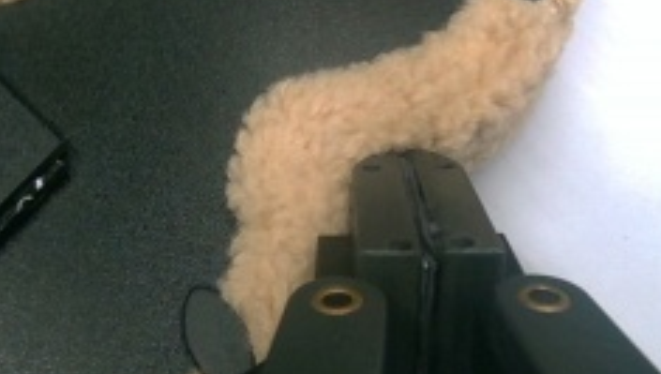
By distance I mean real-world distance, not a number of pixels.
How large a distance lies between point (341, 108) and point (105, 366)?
0.190 feet

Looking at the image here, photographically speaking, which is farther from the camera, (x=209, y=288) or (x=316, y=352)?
(x=209, y=288)

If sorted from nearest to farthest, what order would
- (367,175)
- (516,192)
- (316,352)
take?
1. (316,352)
2. (367,175)
3. (516,192)

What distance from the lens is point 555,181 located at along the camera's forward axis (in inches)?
5.00

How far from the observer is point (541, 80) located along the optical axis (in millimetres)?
104

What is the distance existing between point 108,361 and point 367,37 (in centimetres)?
7.0

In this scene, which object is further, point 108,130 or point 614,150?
point 614,150

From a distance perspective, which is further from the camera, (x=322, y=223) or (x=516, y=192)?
(x=516, y=192)

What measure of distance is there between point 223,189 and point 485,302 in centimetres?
4.4

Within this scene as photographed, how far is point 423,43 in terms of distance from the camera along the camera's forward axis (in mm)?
105

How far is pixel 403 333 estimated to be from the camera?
0.077 metres

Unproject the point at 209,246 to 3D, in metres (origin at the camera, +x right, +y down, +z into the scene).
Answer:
(-0.018, 0.009, 0.094)

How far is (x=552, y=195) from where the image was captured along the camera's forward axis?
12.6cm

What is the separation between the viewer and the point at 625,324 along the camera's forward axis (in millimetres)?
115

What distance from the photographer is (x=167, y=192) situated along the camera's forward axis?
3.76 inches

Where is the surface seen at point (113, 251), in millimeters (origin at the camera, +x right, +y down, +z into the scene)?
(-32, 10, 93)

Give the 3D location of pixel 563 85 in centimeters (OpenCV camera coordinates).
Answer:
(5.3, -2.3, 13.6)

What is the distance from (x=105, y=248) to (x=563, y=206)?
8.8 cm

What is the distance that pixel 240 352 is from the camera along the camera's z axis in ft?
0.292

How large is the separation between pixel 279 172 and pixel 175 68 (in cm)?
2.6

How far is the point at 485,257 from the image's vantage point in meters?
0.074

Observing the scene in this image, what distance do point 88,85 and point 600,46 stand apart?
11.2 cm

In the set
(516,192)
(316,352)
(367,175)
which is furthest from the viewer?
(516,192)
